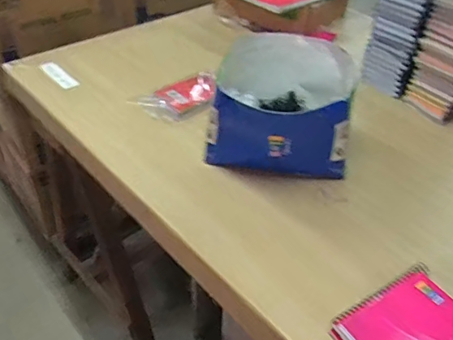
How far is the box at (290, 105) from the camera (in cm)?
72.1
